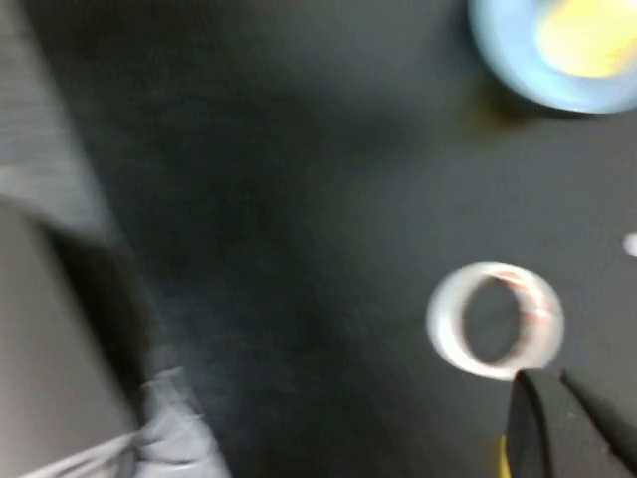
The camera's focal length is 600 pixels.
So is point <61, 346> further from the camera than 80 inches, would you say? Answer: no
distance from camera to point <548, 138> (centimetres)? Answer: 55.0 centimetres
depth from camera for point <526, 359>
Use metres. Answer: 0.510 metres
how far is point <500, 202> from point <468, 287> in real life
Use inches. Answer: 3.2 inches
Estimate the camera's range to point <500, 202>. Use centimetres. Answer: 53.4 centimetres
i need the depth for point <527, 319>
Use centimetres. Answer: 52.4 centimetres
